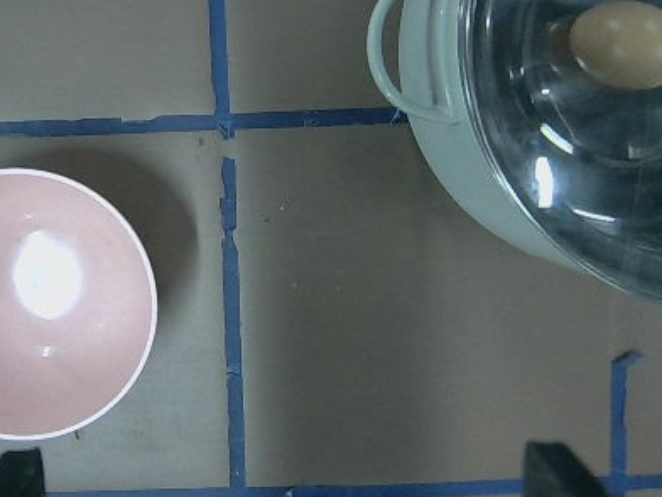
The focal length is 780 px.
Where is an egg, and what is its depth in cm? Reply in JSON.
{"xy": [630, 48], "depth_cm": 38.1}
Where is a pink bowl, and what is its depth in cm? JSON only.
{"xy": [19, 289], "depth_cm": 47.9}
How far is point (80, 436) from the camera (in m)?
0.497
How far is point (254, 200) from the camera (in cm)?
47.8
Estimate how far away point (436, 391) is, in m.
0.487
